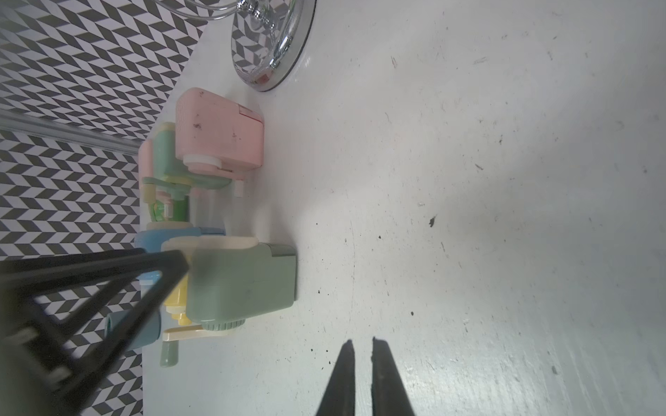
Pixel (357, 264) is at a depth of 7.5 inches.
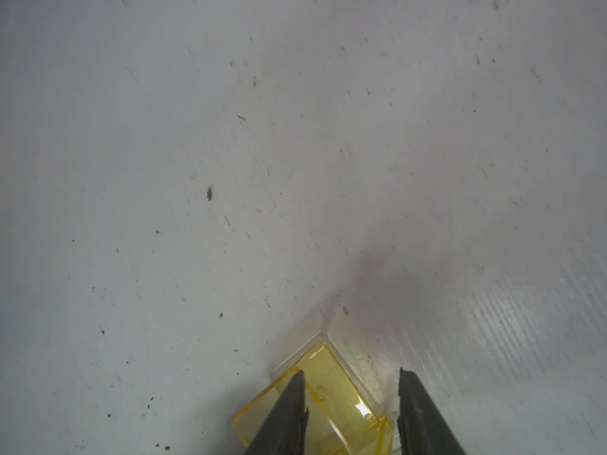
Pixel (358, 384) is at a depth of 4.7 inches.
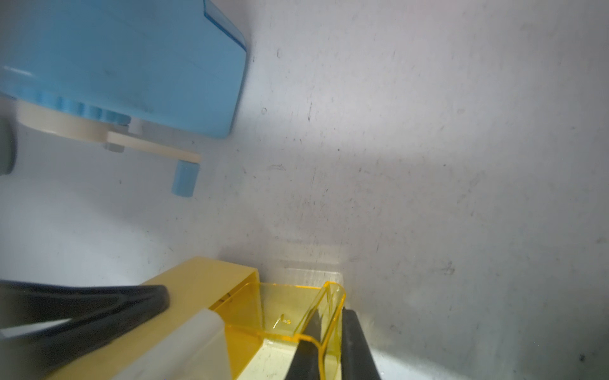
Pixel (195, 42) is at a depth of 3.9 inches.
